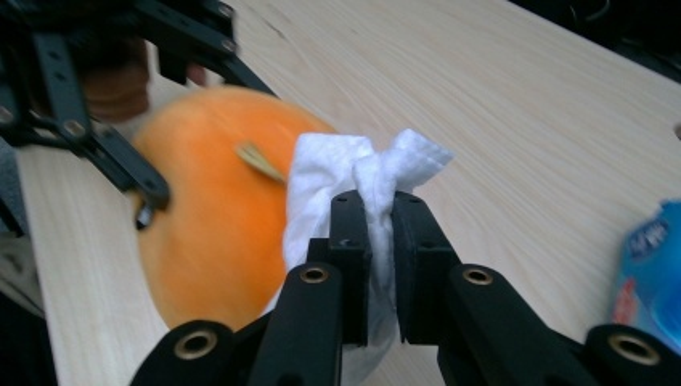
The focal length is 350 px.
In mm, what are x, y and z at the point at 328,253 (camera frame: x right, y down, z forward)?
(-2, 13, 74)

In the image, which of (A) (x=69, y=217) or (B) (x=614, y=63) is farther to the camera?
(B) (x=614, y=63)

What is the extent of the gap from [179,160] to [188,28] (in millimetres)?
79

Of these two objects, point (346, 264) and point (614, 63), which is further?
point (614, 63)

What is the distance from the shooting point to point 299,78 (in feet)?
1.136

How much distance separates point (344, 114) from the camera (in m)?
0.315

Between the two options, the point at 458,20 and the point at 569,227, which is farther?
the point at 458,20

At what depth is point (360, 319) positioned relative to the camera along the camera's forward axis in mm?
74

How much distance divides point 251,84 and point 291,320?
0.151m

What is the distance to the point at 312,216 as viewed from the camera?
102 mm

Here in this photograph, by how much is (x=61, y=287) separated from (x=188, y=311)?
140mm

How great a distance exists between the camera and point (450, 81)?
361 mm

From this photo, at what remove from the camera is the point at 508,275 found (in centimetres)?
22.4

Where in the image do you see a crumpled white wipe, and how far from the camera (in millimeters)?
(354, 182), 108 millimeters

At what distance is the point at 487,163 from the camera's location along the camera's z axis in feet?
0.946

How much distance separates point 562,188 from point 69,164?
1.247 ft

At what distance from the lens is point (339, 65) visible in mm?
366

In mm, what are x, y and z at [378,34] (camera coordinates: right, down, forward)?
(45, -187, 413)
